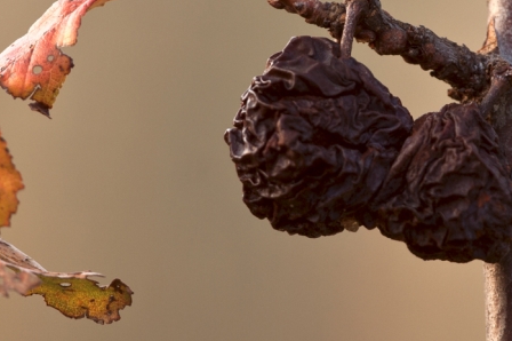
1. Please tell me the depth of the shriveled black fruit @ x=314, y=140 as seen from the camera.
about 0.137 metres
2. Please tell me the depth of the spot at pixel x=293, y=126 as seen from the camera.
about 0.136 metres
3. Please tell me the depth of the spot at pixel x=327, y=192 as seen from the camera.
about 0.136 metres
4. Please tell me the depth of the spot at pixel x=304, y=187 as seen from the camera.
about 0.136 metres
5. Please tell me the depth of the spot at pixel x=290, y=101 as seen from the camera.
about 0.137 metres
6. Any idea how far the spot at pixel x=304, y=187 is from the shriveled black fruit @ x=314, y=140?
about 0.005 metres
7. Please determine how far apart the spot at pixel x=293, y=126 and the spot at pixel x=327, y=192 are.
about 0.008 metres
